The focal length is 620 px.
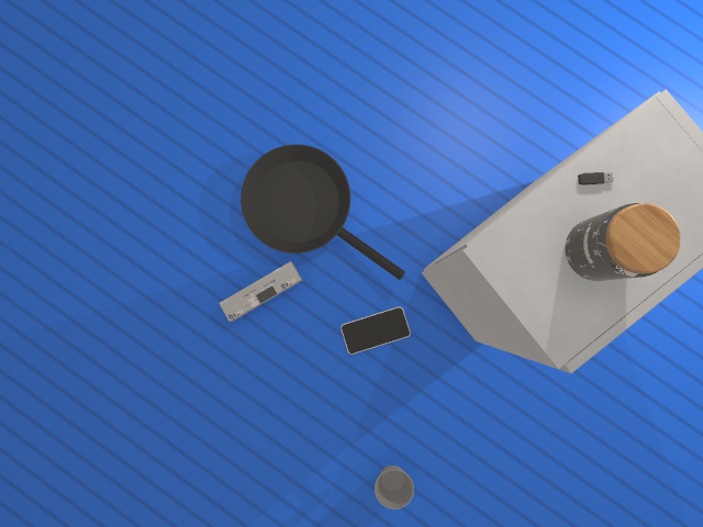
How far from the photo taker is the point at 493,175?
138.2 centimetres

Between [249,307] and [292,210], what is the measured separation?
23.7cm

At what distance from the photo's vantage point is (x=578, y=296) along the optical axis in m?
0.783

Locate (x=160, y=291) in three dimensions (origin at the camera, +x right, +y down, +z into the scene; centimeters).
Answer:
(-42.6, 6.3, 138.1)

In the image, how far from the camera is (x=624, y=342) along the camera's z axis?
1352 mm

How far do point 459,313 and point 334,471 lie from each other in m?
0.443

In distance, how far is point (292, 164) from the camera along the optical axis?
1389 mm

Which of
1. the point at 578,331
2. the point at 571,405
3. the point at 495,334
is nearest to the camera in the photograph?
the point at 578,331

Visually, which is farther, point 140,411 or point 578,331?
point 140,411

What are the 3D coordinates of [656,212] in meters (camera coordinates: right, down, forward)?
(0.318, -0.053, 0.645)

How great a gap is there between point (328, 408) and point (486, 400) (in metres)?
0.344

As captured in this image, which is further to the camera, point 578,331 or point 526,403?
point 526,403

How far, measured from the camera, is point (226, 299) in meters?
1.341

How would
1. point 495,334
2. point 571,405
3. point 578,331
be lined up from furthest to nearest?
point 571,405, point 495,334, point 578,331

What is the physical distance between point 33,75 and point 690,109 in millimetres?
1491

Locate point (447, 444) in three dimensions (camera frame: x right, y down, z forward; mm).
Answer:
(209, 393, 1346)

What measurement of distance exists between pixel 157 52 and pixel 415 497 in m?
1.154

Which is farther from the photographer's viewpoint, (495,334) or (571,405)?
(571,405)

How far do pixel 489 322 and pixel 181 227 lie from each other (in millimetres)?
738

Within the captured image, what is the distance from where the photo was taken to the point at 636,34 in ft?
4.577

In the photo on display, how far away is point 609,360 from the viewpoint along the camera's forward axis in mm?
1350

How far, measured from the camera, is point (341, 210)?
53.83 inches

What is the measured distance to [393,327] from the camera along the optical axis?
4.450 feet
